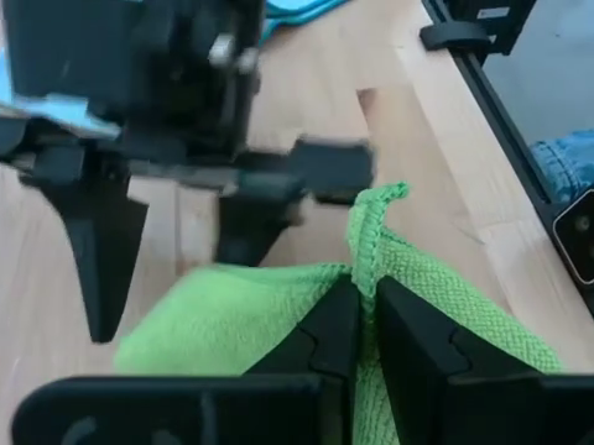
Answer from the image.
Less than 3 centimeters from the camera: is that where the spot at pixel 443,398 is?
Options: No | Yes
No

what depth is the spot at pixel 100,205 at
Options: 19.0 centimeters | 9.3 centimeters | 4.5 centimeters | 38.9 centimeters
19.0 centimeters

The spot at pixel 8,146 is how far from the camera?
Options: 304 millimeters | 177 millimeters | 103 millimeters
177 millimeters

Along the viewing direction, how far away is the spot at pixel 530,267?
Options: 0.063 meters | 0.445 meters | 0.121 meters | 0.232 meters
0.232 meters

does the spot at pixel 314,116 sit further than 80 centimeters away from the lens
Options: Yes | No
No

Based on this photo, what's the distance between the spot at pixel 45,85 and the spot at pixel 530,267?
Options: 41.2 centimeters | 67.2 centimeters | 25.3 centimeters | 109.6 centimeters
25.3 centimeters

